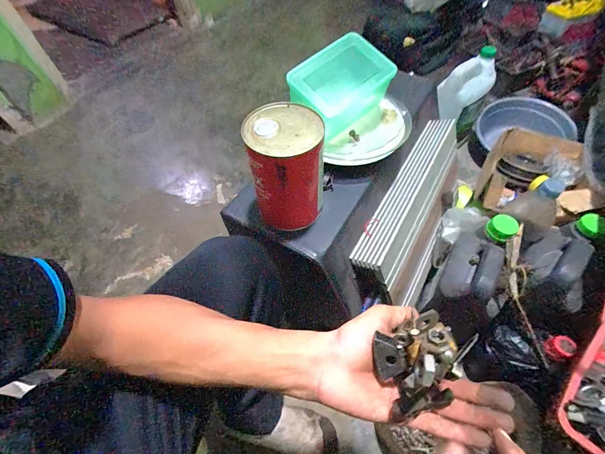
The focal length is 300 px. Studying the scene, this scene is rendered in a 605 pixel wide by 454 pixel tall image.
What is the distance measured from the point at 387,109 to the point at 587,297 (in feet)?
1.519

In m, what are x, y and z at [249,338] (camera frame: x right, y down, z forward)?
(-0.051, 0.106, 0.288)

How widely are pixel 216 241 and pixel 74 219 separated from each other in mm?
838

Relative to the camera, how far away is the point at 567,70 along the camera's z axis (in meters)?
1.142

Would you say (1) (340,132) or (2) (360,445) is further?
(2) (360,445)

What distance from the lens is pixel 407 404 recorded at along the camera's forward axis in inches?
10.01

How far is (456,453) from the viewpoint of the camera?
7.62 inches

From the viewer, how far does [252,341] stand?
0.938ft

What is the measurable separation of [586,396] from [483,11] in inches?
63.26

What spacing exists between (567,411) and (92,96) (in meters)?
1.704

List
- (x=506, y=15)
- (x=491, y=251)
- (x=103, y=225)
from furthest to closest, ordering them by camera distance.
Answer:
(x=506, y=15), (x=103, y=225), (x=491, y=251)

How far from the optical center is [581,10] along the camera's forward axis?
1142 mm

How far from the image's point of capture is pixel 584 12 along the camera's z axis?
1.140 m

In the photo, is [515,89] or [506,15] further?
[506,15]

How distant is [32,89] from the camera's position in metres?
1.284

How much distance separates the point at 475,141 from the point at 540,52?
1.631 feet

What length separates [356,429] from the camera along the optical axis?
63.1 cm

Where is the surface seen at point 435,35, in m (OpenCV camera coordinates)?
(0.574, -0.819, 1.307)

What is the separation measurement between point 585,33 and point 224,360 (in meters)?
1.653

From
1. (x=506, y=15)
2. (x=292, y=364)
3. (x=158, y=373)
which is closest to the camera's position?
(x=292, y=364)

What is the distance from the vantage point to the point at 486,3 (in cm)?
137.4

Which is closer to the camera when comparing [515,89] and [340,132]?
[340,132]

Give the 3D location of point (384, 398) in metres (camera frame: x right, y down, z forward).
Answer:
(0.069, 0.146, 0.253)
